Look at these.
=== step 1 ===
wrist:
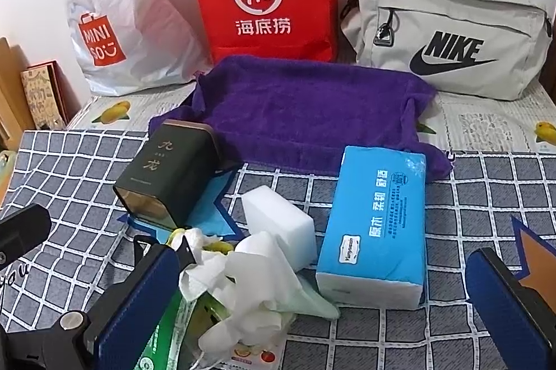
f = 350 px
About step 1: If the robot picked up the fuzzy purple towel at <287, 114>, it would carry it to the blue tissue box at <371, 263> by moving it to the right in the frame.
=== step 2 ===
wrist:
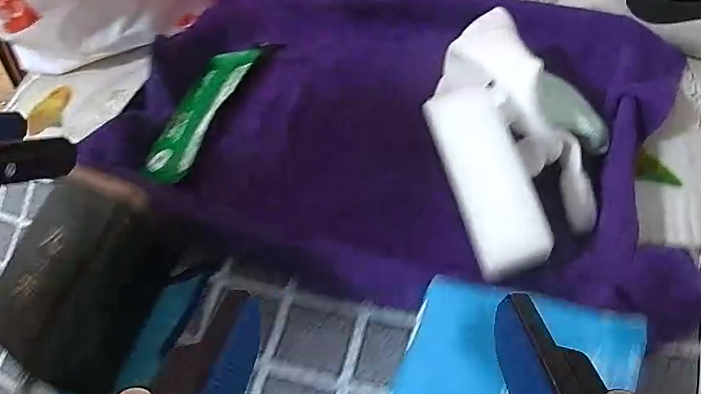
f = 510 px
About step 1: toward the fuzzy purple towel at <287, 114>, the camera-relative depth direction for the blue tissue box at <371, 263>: farther
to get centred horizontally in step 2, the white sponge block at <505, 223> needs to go left.
